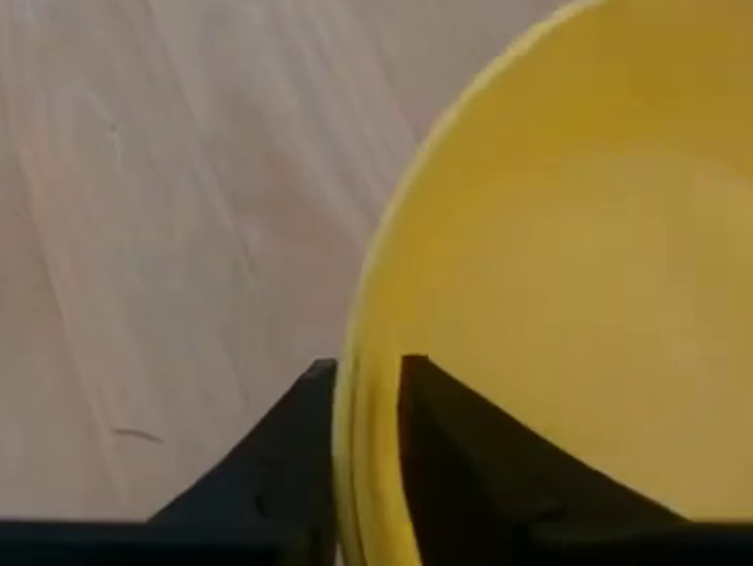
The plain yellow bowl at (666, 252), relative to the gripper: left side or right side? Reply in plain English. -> Aligning the TCP with the plain yellow bowl at (666, 252) requires a shift to the right.
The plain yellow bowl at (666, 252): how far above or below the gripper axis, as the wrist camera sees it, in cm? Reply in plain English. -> For the arm to point straight at the plain yellow bowl at (666, 252), its up/down shift in the gripper's own frame is 1.5 cm up.
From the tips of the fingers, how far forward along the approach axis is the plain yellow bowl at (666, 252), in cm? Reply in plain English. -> Only counting the approach direction, the plain yellow bowl at (666, 252) is forward of the fingertip plane by 2.0 cm.
